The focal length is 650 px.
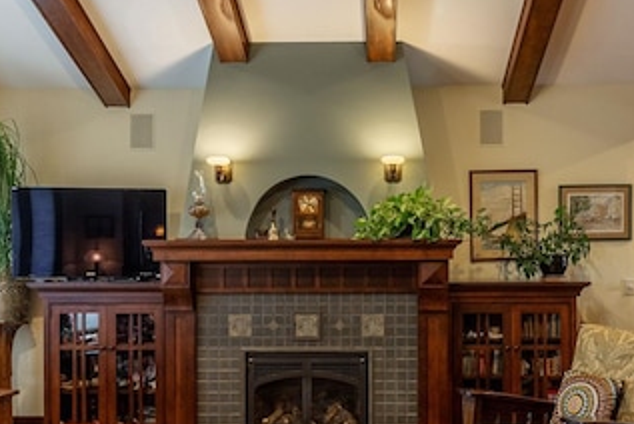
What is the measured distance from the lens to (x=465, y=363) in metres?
4.47

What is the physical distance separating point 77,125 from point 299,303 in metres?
2.43

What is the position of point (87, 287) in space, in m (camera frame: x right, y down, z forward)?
(-1.60, 0.54, 4.66)

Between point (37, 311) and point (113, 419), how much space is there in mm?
1176

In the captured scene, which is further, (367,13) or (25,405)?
(25,405)

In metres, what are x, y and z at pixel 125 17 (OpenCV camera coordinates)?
(-1.30, -1.33, 4.68)

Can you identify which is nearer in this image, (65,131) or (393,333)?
(393,333)

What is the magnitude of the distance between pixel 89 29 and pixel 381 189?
2.27 m

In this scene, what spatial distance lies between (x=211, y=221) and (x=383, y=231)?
1.32 metres

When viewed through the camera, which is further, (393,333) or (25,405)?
(25,405)

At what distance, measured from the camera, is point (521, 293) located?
4433 millimetres

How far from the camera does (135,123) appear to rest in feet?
17.6

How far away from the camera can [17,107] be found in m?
5.43

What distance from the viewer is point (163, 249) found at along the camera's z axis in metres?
4.35

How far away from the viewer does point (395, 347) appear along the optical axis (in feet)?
14.1

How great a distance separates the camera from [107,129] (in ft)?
17.7

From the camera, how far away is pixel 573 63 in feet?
15.8

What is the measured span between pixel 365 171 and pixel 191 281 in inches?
56.9

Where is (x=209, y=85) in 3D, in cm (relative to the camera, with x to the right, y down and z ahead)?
(-78, -92, 492)

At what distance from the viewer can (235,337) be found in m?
4.39

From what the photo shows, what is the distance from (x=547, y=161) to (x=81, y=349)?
3776 mm
